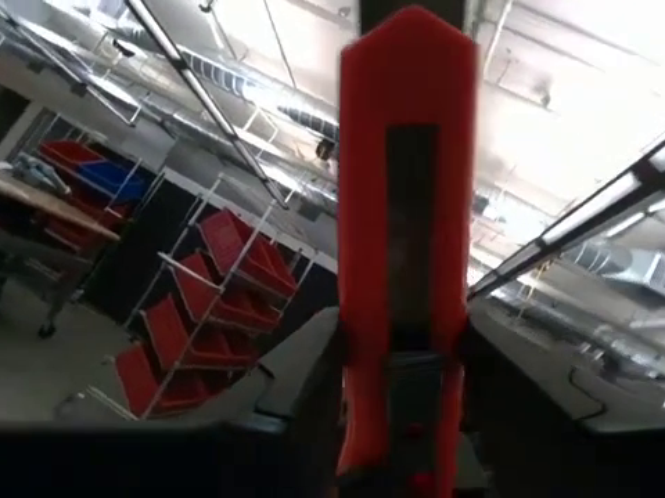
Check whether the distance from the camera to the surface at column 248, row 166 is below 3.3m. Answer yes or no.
No.
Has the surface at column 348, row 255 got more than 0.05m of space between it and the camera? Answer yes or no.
Yes.
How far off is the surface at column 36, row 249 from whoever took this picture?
3.45m.
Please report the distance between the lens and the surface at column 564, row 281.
4.28m.
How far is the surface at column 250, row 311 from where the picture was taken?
3.39m.
